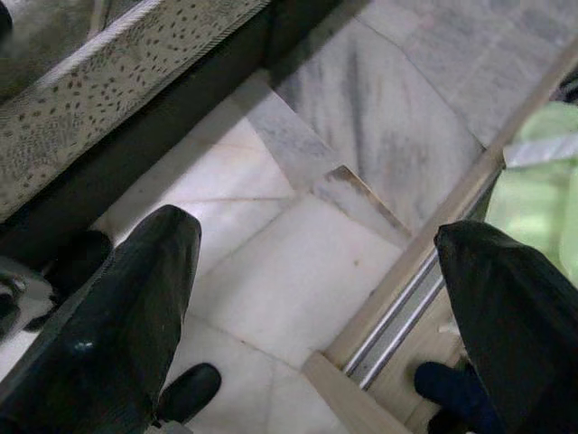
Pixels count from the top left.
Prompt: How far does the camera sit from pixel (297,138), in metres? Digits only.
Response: 0.735

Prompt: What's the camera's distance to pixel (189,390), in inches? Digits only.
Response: 24.6

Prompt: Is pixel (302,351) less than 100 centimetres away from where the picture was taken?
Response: Yes

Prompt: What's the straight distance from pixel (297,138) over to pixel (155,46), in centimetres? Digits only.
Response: 37.7

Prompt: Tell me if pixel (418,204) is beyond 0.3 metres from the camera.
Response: Yes

